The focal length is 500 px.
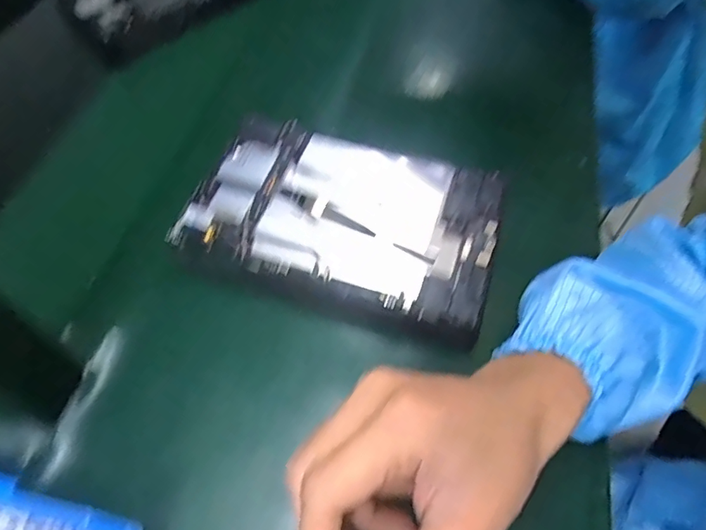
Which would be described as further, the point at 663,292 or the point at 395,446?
the point at 663,292

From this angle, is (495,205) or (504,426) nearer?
(504,426)

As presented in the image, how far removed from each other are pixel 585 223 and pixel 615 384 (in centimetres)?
21.9

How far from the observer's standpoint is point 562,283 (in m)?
0.298

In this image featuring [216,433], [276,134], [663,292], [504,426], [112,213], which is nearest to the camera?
[504,426]

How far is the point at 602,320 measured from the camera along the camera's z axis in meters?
0.269

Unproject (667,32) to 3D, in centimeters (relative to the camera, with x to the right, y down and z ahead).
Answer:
(39.8, -29.5, 63.2)

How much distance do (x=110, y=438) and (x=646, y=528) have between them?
0.404m

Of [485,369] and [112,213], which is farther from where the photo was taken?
[112,213]

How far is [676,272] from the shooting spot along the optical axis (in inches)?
12.04

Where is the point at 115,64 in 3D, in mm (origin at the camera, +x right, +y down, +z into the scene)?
(-288, -242, 604)

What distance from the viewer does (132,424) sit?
331mm

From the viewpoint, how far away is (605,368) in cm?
25.8

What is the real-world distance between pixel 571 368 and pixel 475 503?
91 mm

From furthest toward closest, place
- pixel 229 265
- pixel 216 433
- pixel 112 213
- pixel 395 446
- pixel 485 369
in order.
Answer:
pixel 112 213
pixel 229 265
pixel 216 433
pixel 485 369
pixel 395 446

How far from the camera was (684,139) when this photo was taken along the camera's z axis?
76.9 centimetres

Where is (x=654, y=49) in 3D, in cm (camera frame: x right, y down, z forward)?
(40.0, -28.6, 66.2)

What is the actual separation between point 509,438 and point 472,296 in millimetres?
146

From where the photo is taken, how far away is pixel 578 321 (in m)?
0.273

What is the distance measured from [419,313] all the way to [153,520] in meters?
0.214

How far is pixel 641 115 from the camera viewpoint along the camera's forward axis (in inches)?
29.86

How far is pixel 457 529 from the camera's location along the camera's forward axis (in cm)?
20.3

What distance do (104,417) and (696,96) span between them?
826 millimetres
